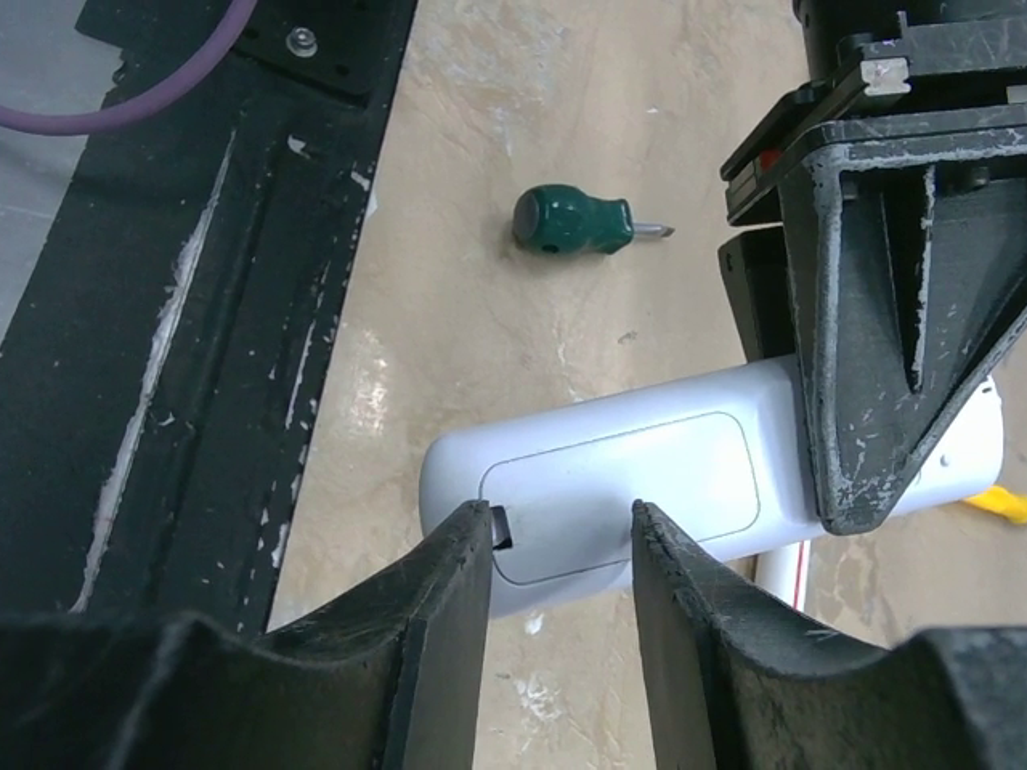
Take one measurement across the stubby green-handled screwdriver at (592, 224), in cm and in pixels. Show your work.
True size ≈ 2.7 cm
Endpoints: (592, 196), (592, 252)
Size in the image = 252 − 196 = 56 px
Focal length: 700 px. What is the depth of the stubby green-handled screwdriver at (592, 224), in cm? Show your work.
Depth = focal length × true size / size in the image = 700 × 2.7 / 56 = 33.8 cm
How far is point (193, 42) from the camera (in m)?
0.300
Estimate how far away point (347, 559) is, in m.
0.279
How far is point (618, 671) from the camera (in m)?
0.318
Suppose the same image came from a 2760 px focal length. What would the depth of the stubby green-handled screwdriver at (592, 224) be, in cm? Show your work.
Depth = focal length × true size / size in the image = 2760 × 2.7 / 56 = 133.1 cm
